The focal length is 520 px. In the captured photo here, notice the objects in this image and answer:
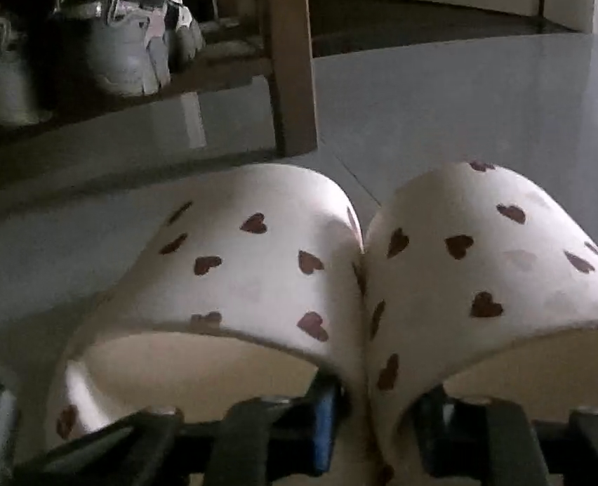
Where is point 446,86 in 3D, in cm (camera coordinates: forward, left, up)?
(64.1, -18.7, 20.6)

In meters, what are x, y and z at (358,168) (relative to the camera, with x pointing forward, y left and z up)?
(0.462, -0.052, 0.066)

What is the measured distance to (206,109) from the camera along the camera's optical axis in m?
0.66

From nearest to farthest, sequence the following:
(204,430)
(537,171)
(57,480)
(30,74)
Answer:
(57,480), (204,430), (30,74), (537,171)

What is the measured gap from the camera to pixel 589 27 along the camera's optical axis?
902mm

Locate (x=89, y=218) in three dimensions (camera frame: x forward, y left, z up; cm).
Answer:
(44.9, 19.1, 2.3)

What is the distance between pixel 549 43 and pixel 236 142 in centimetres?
63.7

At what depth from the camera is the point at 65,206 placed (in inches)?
18.87

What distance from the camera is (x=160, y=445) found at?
0.08m

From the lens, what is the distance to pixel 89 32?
1.117ft

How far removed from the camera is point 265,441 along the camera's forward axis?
0.260 ft

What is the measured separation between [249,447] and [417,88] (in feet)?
2.08

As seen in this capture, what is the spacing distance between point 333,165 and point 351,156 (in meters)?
0.02

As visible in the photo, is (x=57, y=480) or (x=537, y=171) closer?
(x=57, y=480)

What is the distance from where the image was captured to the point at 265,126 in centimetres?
57.1

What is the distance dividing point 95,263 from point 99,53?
0.512 feet

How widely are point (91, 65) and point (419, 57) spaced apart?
0.56m

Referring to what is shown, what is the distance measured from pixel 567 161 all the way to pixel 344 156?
0.697 feet

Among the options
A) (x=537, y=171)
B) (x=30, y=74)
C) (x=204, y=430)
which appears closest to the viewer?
(x=204, y=430)

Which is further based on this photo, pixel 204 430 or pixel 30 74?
pixel 30 74

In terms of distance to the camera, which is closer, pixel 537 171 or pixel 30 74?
pixel 30 74

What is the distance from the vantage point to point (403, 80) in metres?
0.67

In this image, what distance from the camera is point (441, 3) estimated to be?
1.21m
